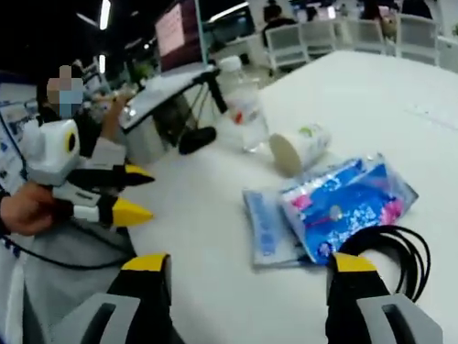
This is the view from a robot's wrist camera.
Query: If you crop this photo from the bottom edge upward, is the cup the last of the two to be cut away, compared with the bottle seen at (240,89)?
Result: No.
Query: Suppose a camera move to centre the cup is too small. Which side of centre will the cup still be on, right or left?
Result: Right.
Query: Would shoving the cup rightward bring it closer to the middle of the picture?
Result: No.
